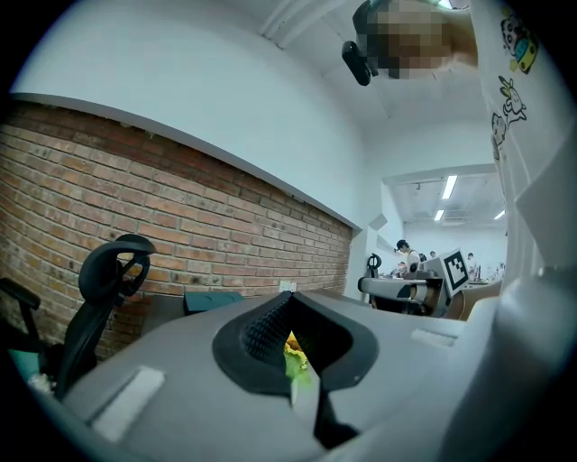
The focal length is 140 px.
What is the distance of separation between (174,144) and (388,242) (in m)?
3.256

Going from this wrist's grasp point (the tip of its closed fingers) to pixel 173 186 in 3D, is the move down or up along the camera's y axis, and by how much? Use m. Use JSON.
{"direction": "up", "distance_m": 0.237}

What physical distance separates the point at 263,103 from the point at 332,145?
2.291 feet

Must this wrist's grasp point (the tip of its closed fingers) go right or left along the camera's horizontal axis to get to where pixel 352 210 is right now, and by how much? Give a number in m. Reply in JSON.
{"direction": "right", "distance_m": 0.618}

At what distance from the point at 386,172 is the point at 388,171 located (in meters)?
0.026

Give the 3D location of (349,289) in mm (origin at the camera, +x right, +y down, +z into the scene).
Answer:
(678, 690, 1412)

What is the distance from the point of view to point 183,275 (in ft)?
1.616

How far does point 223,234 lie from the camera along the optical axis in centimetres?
62.2

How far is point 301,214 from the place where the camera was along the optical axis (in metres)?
0.981

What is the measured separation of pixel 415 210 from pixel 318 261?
15.510ft

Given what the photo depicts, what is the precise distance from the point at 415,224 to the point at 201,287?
6502mm

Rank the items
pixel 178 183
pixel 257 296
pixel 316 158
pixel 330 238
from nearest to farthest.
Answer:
pixel 178 183, pixel 257 296, pixel 316 158, pixel 330 238

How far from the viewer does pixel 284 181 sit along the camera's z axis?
708 mm

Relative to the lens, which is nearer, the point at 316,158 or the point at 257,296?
the point at 257,296

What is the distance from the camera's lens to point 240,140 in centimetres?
53.4

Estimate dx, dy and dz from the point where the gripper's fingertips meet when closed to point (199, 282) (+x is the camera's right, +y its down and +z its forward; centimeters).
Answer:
(-42.5, 19.6, 42.7)

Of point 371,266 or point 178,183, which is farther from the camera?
point 371,266

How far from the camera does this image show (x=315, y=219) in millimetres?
1081

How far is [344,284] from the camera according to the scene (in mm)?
1452

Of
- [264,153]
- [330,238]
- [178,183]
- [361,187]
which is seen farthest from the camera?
[361,187]

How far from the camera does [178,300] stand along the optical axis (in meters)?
0.443

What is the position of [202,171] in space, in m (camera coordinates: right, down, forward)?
(-0.410, -0.268, 0.546)

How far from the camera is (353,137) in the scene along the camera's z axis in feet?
4.748

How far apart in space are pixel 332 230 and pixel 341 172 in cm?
54.1

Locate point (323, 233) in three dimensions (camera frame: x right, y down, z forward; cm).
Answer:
(28.7, 3.7, 115.7)

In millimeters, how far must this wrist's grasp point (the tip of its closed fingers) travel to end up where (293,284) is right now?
662

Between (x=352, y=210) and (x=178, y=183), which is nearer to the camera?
(x=178, y=183)
